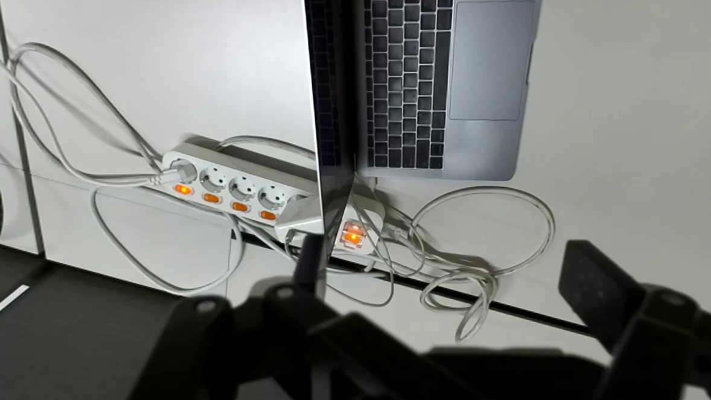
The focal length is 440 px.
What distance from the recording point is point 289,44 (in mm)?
557

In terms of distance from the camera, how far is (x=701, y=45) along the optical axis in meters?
0.481

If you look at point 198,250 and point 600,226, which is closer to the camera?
point 600,226

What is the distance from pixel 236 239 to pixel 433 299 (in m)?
0.333

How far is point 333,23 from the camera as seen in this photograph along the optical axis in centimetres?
44.3

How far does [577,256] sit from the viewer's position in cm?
14.7

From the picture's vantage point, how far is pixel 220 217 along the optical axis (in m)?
0.702

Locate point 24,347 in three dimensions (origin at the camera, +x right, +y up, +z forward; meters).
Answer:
(-0.516, -0.231, 0.699)

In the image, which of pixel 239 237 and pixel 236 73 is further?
pixel 239 237

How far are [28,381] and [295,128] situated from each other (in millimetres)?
550

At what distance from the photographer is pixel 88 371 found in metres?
0.693

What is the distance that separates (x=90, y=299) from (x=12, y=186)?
0.728 ft

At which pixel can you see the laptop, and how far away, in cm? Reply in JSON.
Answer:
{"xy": [488, 63], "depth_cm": 52.2}

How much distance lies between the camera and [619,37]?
49.1 centimetres

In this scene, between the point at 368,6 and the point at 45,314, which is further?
the point at 45,314

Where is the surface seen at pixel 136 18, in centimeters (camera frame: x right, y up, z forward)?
(-27.8, 23.0, 56.9)

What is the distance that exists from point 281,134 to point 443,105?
0.225 m

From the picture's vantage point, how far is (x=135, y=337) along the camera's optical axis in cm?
74.6
